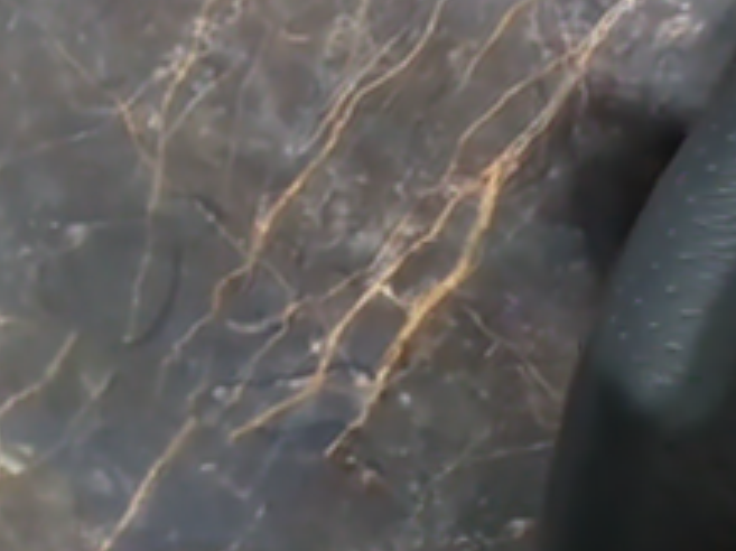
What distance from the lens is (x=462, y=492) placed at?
42.4 cm

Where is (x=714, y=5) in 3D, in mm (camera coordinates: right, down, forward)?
(78, -61, 346)

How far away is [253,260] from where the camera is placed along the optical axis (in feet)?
1.32

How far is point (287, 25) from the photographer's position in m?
0.37

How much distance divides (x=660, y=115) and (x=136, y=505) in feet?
0.65

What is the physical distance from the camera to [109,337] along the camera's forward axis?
0.42m

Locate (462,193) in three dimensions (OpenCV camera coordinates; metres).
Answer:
(0.024, -0.020, 0.381)

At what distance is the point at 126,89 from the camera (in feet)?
1.27

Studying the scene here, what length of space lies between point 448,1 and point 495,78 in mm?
21

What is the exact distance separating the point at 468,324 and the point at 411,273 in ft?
0.07

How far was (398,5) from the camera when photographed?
1.187 feet

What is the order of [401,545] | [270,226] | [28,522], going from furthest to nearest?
[28,522] → [401,545] → [270,226]

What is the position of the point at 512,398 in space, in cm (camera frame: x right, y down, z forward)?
(3.9, 3.3, 40.6)

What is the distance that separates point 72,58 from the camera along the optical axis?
387 mm

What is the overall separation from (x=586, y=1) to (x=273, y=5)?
74 millimetres

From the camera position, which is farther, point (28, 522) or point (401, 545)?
point (28, 522)

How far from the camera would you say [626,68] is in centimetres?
35.7

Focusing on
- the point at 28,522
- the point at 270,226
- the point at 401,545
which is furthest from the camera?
the point at 28,522

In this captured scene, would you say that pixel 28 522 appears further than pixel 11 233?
Yes

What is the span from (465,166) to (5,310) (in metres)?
0.14

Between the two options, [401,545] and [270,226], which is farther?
[401,545]

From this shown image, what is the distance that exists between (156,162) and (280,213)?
0.04m

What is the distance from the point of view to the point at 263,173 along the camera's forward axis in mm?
390
